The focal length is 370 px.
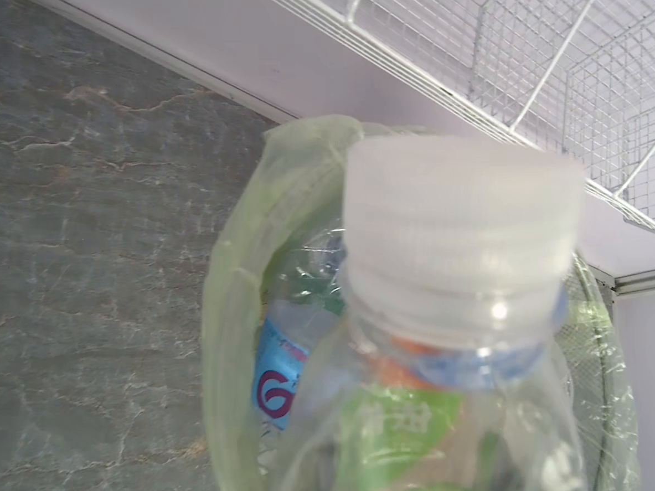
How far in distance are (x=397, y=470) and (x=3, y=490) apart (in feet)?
1.27

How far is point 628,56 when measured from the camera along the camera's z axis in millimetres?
314

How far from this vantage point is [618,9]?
0.941 ft

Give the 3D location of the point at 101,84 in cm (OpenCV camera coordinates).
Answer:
(-23.6, -16.3, 47.0)

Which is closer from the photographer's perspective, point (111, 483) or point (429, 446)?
point (429, 446)

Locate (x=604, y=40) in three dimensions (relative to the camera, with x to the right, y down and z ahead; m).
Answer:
(0.266, -0.186, 0.312)

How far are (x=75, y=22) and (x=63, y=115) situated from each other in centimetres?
11.0

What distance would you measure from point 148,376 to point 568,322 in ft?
1.27

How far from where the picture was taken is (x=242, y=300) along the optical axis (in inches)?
6.31

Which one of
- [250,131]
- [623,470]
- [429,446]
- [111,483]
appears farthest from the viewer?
[250,131]

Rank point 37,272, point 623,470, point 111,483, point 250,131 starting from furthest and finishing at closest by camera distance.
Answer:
1. point 250,131
2. point 37,272
3. point 111,483
4. point 623,470

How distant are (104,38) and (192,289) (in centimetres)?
28.5

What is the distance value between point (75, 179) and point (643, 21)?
0.56m

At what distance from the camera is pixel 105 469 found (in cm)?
38.0

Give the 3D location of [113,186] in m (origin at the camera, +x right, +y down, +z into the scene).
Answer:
(-0.213, -0.057, 0.445)

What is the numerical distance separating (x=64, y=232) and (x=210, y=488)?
27.0cm

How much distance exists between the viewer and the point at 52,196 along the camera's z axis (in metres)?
0.43

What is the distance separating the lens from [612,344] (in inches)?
9.13

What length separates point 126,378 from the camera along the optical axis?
0.40 meters

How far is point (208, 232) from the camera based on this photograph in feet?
1.51

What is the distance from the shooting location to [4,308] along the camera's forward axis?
0.39m

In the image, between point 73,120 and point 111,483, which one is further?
point 73,120

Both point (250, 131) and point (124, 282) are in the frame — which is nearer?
point (124, 282)
